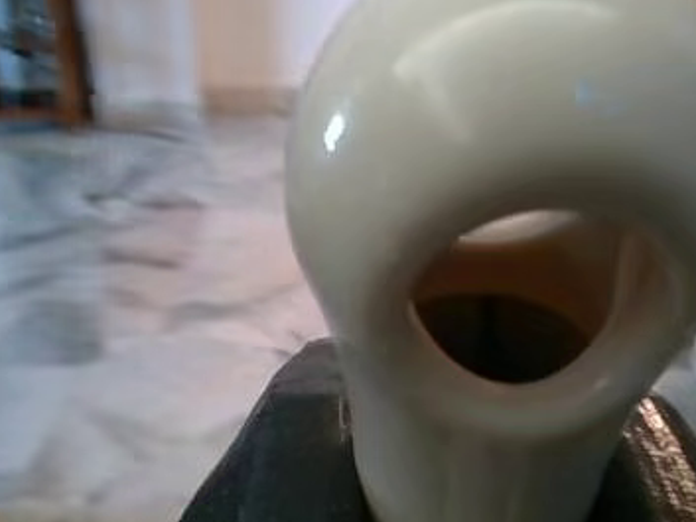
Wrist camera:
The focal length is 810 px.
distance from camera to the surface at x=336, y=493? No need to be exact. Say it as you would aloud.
sixty-three millimetres
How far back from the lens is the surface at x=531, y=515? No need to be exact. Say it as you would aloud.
sixty millimetres
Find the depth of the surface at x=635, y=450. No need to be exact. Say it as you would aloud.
seventy millimetres
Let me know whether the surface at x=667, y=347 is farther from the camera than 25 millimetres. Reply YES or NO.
YES
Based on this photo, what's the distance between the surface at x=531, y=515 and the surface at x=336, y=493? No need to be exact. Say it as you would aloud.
fifteen millimetres
